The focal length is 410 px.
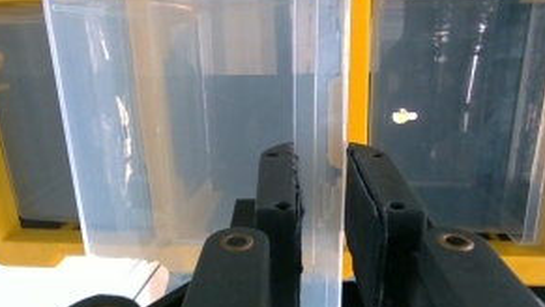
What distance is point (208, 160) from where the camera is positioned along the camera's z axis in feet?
0.543

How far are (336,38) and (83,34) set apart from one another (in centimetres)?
6.1

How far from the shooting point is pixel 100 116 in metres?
0.112

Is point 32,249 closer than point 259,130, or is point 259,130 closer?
point 259,130

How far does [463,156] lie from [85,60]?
0.163 meters

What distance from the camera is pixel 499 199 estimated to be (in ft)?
0.621

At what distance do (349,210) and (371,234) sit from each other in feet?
0.050

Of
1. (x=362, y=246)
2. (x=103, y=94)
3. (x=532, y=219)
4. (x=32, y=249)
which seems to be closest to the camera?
(x=362, y=246)

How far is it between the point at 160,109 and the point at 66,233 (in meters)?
0.118

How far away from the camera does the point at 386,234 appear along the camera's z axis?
0.238ft

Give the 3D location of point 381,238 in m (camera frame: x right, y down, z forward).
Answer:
(0.020, 0.016, 0.073)

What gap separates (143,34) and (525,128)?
0.162 m

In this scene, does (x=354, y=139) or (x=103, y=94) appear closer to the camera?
(x=103, y=94)

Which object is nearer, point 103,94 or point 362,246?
point 362,246

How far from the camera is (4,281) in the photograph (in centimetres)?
25.2

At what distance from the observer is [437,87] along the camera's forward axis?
0.181 meters

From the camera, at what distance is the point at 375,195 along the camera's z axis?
0.256 feet

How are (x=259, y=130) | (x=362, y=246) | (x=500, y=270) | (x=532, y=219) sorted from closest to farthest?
(x=500, y=270) < (x=362, y=246) < (x=259, y=130) < (x=532, y=219)

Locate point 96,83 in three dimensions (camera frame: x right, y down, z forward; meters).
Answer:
(-0.046, -0.018, 0.108)

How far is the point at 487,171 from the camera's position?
0.187 meters

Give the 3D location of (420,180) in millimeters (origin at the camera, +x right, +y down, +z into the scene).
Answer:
(71, 13, 193)

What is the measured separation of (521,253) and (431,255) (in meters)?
0.151

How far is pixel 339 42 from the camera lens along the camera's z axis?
0.080 m
